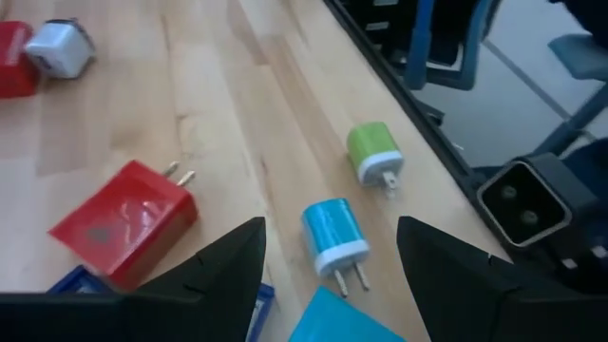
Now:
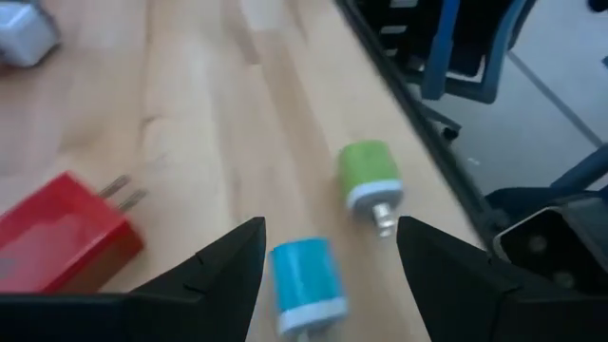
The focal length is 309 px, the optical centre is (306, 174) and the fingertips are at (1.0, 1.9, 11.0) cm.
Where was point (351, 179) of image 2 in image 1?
[359, 153]
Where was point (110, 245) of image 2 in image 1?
[177, 214]
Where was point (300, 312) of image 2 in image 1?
[333, 251]
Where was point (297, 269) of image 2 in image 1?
[325, 222]
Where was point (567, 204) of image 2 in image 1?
[532, 158]
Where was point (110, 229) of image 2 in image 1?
[177, 200]
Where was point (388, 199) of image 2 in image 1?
[391, 166]
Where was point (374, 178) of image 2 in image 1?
[379, 150]
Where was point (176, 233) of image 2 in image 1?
[220, 205]
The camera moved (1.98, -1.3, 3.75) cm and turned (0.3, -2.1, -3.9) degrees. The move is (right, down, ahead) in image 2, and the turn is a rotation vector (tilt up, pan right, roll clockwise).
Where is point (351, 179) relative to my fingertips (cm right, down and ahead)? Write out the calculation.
Same point in image 1: (359, 153)
Lens distortion: small
Without the rotation = (359, 153) rotated by (-0.3, 2.1, 3.9) degrees = (372, 159)
Disparity in x = 372 − 351 = 21 px
Pixels from centre = 372 − 306 = 66 px
Depth = (focal length × move right − pixels from centre × move ahead) ÷ disparity = (309 × 1.98 − 66 × 3.75) ÷ 21 = (611.82 − 247.5) ÷ 21 = 364.32 ÷ 21 = 17.3 cm
Right of the camera = (x − centre x) × depth ÷ focal length = (351 − 306) × 17.3 ÷ 309 = 2.5 cm
Down from the camera = (y − centre y) × depth ÷ focal length = (179 − 174) × 17.3 ÷ 309 = 0.3 cm
From the fingertips = (right, down, depth) − fingertips = (2.5, 0.3, 17.3) − (1.0, 1.9, 11.0) = (1.5, -1.6, 6.3) cm
Between the fingers? no
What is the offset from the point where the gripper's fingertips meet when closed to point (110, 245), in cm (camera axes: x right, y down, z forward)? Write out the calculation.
Same point in image 1: (177, 214)
Lens distortion: small
Without the rotation = (177, 214) rotated by (-0.3, 2.1, 3.9) degrees = (188, 207)
Disparity in x = 188 − 110 = 78 px
Pixels from centre = 188 − 306 = -118 px
Depth = (focal length × move right − pixels from centre × move ahead) ÷ disparity = (309 × 1.98 − (-118) × 3.75) ÷ 78 = (611.82 − (-442.5)) ÷ 78 = 1054.32 ÷ 78 = 13.5 cm
Right of the camera ≈ -8.7 cm
Down from the camera ≈ 3.2 cm
From the fingertips = (right, down, depth) − fingertips = (-8.7, 3.2, 13.5) − (1.0, 1.9, 11.0) = (-9.7, 1.3, 2.5) cm
Between the fingers? no
